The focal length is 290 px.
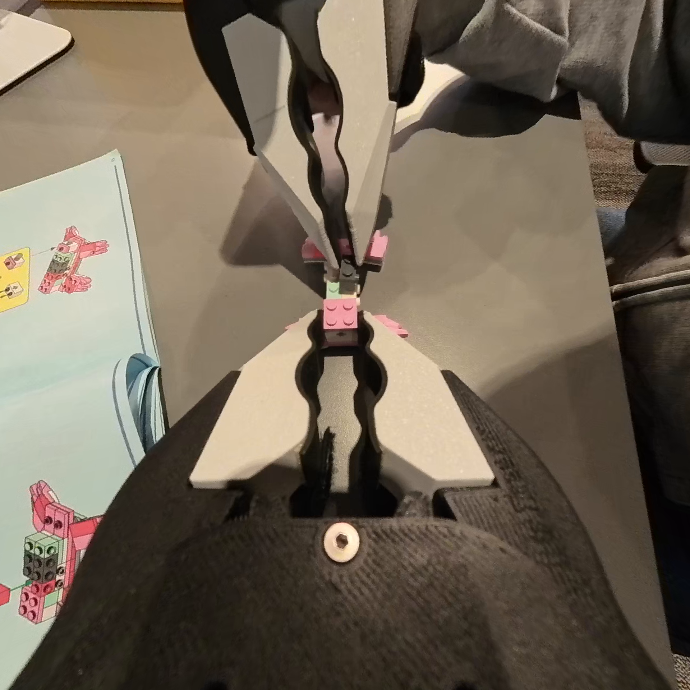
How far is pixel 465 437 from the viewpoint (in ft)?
0.24

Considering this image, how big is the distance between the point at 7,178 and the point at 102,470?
26.9cm

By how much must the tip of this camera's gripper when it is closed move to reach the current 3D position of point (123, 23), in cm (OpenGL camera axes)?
(-24.0, 33.3, -16.2)

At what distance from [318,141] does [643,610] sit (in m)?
0.32

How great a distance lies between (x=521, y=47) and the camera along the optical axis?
184 millimetres

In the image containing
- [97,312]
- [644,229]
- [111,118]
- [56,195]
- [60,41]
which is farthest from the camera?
[60,41]

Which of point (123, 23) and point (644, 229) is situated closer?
point (644, 229)

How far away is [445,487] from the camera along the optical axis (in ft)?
0.21

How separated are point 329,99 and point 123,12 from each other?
375mm

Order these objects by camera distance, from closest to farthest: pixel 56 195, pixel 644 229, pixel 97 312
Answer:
1. pixel 97 312
2. pixel 644 229
3. pixel 56 195

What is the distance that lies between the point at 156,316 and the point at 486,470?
190 mm

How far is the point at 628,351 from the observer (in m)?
0.16

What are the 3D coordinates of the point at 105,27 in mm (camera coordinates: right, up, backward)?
(-260, 343, -313)

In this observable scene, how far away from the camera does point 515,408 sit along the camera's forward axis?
0.479 feet

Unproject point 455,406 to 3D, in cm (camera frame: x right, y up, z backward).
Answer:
(3.1, -1.8, -8.2)

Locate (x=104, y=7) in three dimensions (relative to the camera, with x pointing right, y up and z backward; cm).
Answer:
(-27.5, 38.7, -33.1)

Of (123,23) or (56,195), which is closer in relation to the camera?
(56,195)

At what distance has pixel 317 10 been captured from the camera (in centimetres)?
11.6

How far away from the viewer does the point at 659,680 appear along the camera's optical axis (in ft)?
0.13

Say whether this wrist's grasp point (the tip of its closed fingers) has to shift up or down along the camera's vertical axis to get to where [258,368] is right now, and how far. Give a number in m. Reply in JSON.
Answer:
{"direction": "down", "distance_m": 0.023}

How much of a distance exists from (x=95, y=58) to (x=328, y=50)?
350 mm

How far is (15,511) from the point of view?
12.1cm

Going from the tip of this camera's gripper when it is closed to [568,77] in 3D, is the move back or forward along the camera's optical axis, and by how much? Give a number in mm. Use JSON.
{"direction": "forward", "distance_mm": 53}

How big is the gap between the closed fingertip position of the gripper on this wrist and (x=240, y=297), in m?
0.07

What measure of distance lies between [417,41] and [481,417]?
0.15 meters

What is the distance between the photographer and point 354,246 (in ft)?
0.45
